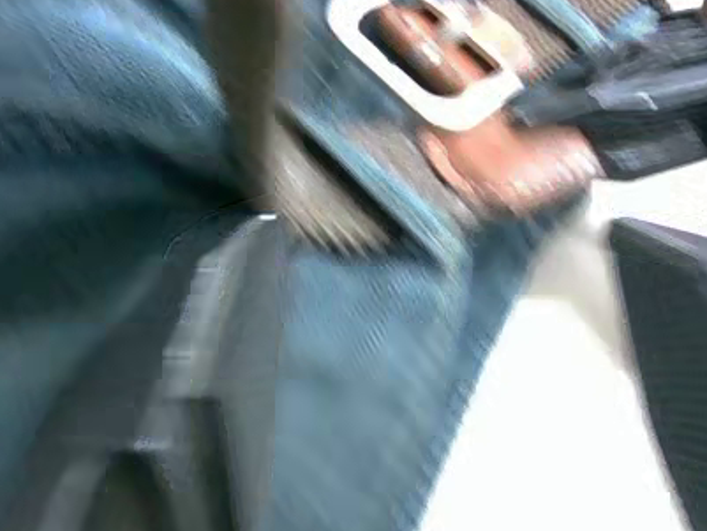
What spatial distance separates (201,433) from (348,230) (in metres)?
0.065

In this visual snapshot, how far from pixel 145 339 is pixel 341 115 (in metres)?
0.091

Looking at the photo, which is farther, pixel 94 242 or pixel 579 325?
pixel 579 325

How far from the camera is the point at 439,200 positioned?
5.31 inches

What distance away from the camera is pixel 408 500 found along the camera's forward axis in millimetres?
109

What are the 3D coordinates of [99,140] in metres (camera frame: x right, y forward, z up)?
(-0.035, 0.098, 0.018)

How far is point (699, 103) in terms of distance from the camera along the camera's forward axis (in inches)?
6.34

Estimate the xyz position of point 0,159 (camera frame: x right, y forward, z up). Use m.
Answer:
(-0.047, 0.093, 0.014)

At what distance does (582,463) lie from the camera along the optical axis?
0.154 meters

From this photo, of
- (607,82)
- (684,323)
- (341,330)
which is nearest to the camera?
(684,323)

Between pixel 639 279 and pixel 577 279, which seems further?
pixel 577 279

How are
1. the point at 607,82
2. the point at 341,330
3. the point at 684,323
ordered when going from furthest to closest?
the point at 607,82, the point at 341,330, the point at 684,323

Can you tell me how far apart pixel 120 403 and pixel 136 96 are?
2.17 inches

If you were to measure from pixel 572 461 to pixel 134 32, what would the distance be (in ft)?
0.400

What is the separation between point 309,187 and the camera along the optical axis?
124 mm

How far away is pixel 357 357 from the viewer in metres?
0.114

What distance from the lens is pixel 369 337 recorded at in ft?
0.382

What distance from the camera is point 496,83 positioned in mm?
164

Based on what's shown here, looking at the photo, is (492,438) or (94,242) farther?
(492,438)

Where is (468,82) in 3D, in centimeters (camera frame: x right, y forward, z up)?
(2.7, 16.1, 4.3)

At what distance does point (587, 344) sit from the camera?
6.96 inches

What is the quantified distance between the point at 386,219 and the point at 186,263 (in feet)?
0.190
